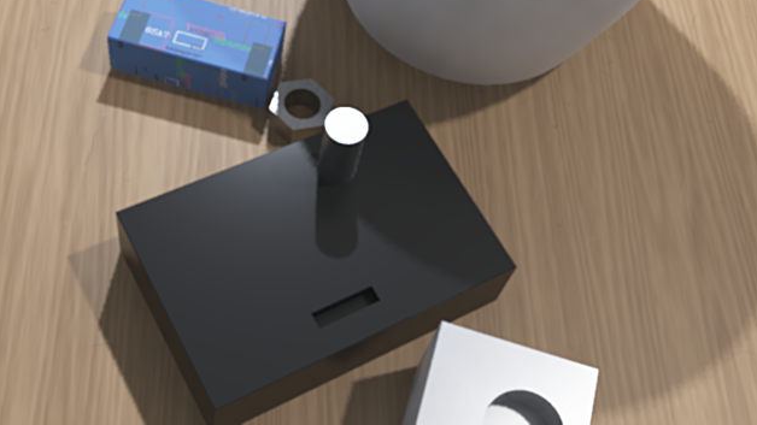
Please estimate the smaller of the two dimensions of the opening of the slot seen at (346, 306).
~0.009 metres

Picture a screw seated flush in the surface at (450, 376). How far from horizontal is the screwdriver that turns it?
~90 degrees

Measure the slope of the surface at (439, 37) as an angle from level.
~75 degrees

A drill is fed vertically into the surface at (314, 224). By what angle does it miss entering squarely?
~0 degrees

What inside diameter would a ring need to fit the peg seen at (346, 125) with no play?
~0.020 metres

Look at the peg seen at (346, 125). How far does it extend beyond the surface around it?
~0.040 metres

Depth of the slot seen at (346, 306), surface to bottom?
~0.008 metres

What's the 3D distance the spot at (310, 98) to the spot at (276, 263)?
~0.127 metres

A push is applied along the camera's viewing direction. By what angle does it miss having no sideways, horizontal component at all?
~30 degrees

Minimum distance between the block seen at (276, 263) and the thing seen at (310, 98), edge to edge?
~0.016 metres

